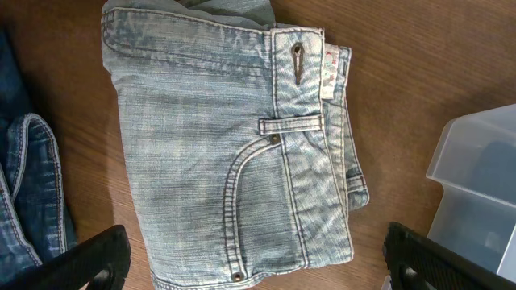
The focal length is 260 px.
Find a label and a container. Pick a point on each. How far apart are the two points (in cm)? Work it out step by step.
Label: pixel (332, 51), depth ≈ 22.0 cm
Container: pixel (472, 167), depth ≈ 20.5 cm
Gap across the image ≈ 14.5 cm
Depth gap = 22.0 - 20.5 = 1.5 cm
Distance = sqrt(gap across the image^2 + depth gap^2) = sqrt(14.5^2 + 1.5^2) = 14.6 cm
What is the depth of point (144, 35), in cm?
18.6
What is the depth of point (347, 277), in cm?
25.5
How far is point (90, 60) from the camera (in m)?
0.241
